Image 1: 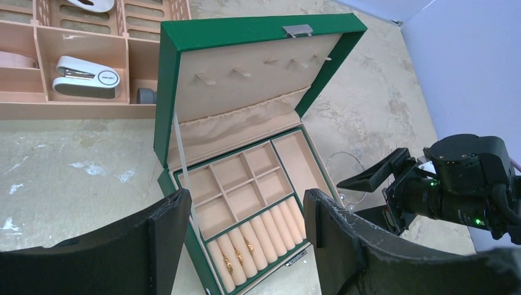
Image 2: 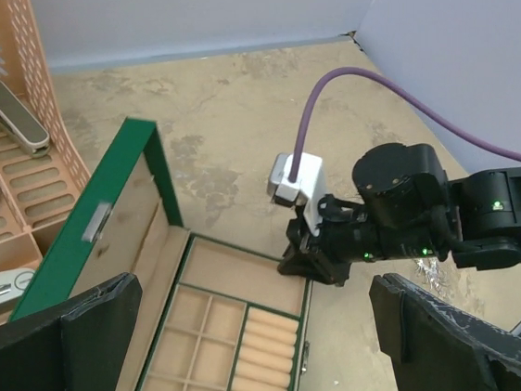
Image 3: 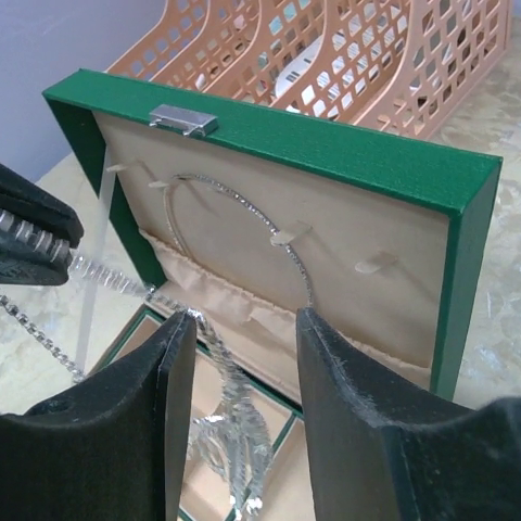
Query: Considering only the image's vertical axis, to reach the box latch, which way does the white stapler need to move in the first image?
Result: up
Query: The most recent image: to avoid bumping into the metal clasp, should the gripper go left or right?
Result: right
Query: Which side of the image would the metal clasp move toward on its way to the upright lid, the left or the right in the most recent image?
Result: right
